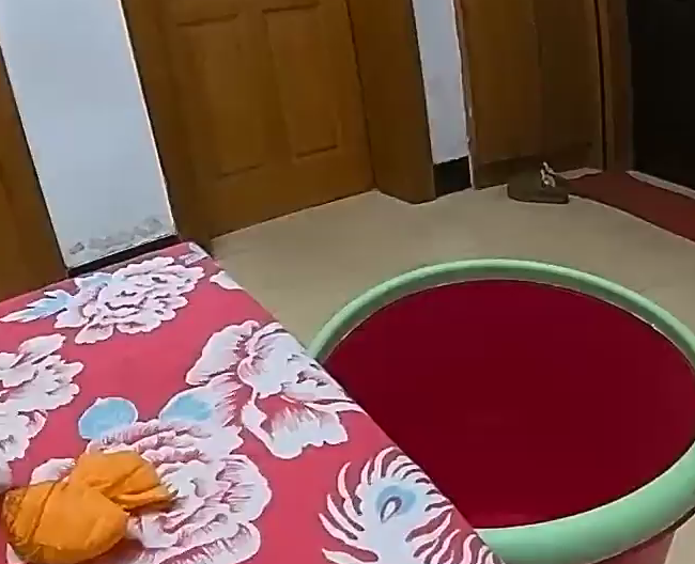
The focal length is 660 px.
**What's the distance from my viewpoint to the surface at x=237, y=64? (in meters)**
The depth is 2.17 meters.

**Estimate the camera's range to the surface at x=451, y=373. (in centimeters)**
46 centimeters, roughly.

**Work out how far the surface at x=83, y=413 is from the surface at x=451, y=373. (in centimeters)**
Close to 25 centimeters.

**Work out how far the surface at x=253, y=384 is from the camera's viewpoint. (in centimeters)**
That's 32 centimeters.

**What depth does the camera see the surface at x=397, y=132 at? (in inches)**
Depth: 95 inches.

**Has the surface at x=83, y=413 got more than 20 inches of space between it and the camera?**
No

